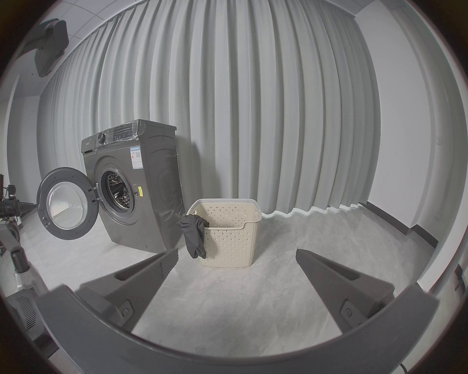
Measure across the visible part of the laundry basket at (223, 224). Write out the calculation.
Real size ≈ 42.1 cm
Endpoints: (223, 267), (224, 198)
Size in pixels = √((224 − 223)² + (267 − 198)²) = 69 px
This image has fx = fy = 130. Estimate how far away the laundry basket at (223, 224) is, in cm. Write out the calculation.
Distance from the camera = focal length × real size / size in pixels = 130 × 42.1 / 69 = 79.3 cm
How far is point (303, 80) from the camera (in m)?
0.812
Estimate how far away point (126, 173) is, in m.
0.550
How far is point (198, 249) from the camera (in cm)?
55.3
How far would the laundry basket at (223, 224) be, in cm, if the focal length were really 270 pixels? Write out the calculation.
Distance from the camera = focal length × real size / size in pixels = 270 × 42.1 / 69 = 164.7 cm
